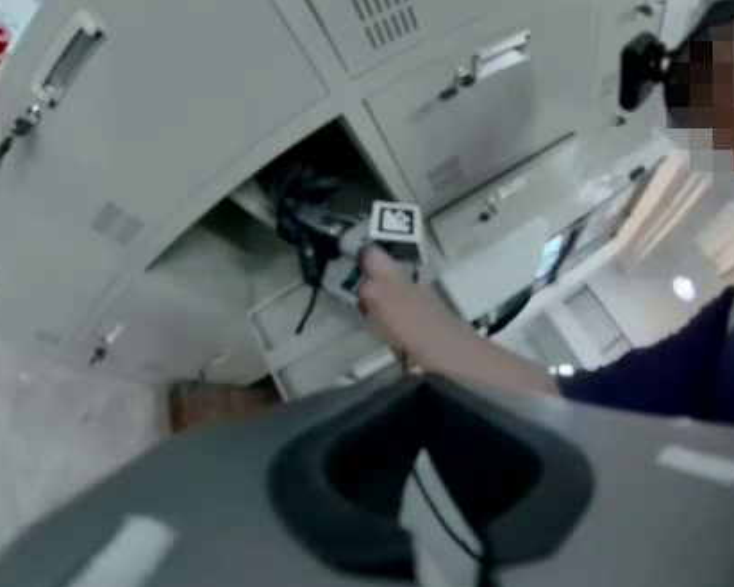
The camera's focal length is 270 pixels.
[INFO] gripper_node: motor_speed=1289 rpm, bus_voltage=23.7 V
[request] From the point located at (x=306, y=213), how far is the surface at (x=552, y=286)?
[reply] 549.0 centimetres
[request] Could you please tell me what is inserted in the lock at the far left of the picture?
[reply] A key
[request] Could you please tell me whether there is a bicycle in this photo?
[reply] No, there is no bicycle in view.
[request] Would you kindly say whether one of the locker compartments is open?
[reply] Yes, one is open.
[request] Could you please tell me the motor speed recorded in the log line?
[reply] 1289 rpm
[request] The point located at (x=306, y=213) closer than the surface at (x=552, y=286)?
[reply] Yes
